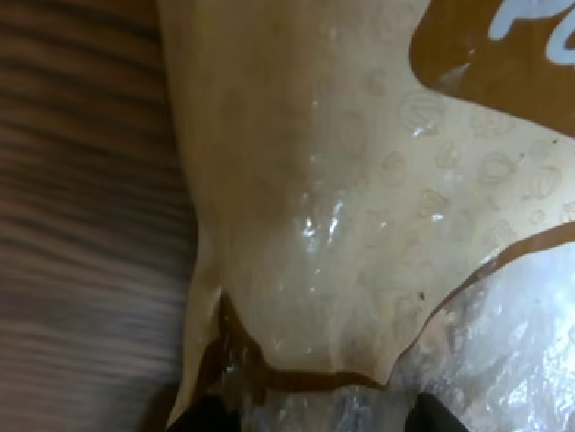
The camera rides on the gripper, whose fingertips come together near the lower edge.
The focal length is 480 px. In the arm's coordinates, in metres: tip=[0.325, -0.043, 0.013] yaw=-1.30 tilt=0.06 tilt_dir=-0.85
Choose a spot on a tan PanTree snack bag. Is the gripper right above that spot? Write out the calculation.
Tan PanTree snack bag: pixel (471, 138)
Spot straight below the gripper: (300, 421)
Error right in the image ≈ 0.026 m
Error up in the image ≈ 0.056 m
Image right, in the arm's axes = (cos(yaw), sin(yaw)) = (cos(-1.30), sin(-1.30)) = (0.267, -0.964)
Image up, in the arm's axes = (-sin(yaw), cos(yaw)) = (0.964, 0.267)
Move = error right × image right + error up × image up = 0.026 × (0.267, -0.964) + 0.056 × (0.964, 0.267) = (0.061, -0.010) m
Target = tip + move = (0.325, -0.043) + (0.061, -0.010) = (0.386, -0.053) m
Length of the move = √(0.061² + (-0.010)²) = 0.062 m
Lined up (within 0.02 m)? 0.062 ≥ 0.02, so no
